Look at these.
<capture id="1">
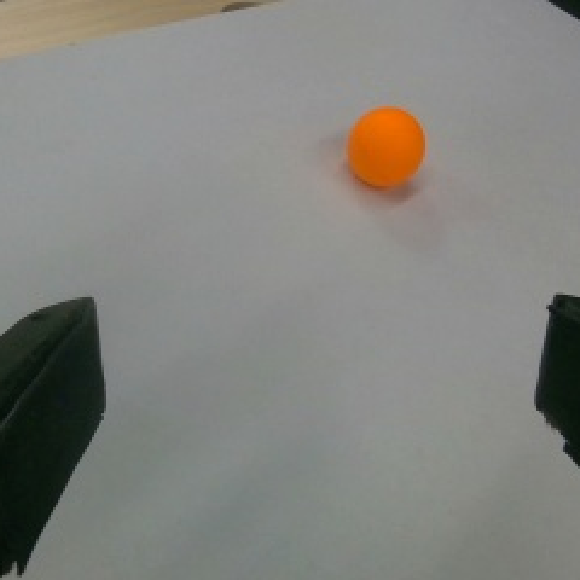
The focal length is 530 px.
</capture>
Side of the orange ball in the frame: right.
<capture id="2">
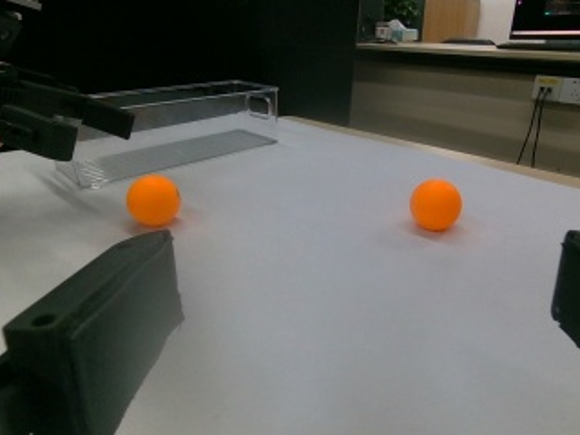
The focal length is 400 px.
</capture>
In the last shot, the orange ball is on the right.
